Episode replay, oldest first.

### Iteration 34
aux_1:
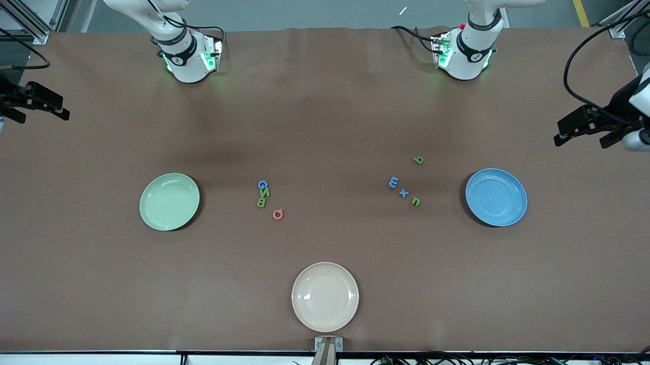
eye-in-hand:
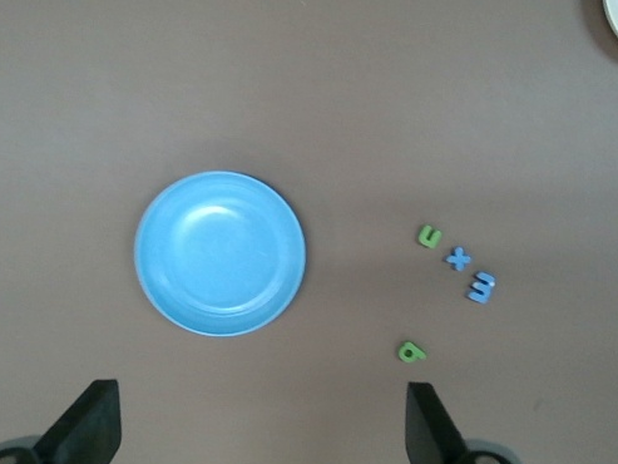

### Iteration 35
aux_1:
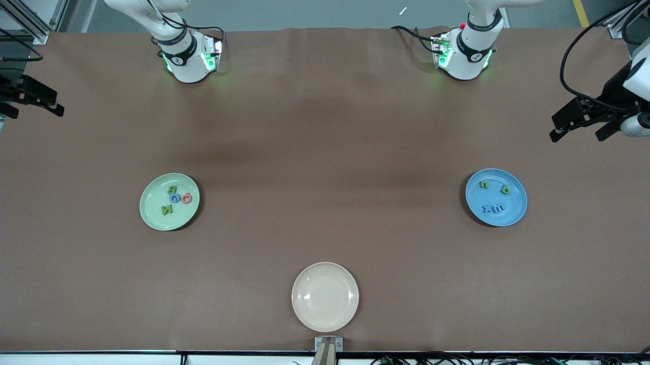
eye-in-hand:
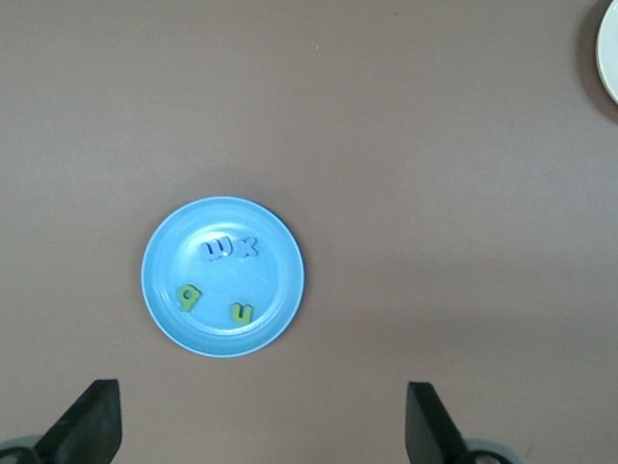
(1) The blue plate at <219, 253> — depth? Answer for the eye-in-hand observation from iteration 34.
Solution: 59.4 centimeters
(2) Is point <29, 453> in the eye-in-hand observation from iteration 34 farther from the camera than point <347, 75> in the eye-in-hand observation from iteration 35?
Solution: nope
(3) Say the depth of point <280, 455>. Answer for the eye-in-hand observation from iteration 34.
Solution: 64.3 centimeters
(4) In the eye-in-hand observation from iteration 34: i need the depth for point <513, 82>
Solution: 59.8 centimeters
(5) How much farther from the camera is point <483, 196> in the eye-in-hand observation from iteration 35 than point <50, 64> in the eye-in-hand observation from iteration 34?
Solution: 8.6 centimeters
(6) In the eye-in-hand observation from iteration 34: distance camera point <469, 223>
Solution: 61.9 centimeters
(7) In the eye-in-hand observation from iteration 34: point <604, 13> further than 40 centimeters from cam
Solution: yep
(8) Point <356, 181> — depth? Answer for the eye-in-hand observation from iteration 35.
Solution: 62.5 centimeters
